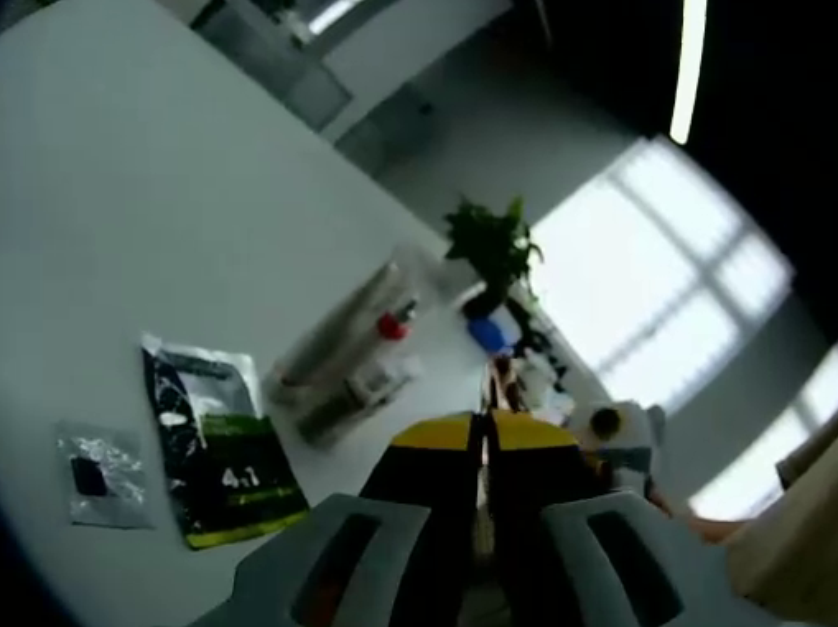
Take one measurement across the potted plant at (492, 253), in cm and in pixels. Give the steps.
True size ≈ 32.5 cm
Edge pixels: (478, 204), (506, 297)
Apparent size = √((506 − 478)² + (297 − 204)²) = 97 px
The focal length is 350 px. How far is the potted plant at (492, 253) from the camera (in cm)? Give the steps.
Depth = focal length × true size ÷ apparent size = 350 × 32.5 ÷ 97 = 117.3 cm
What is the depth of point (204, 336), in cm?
23.8
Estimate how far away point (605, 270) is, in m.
2.33
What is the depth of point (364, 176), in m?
1.28
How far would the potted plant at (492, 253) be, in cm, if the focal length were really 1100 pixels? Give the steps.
Depth = focal length × true size ÷ apparent size = 1100 × 32.5 ÷ 97 = 368.6 cm
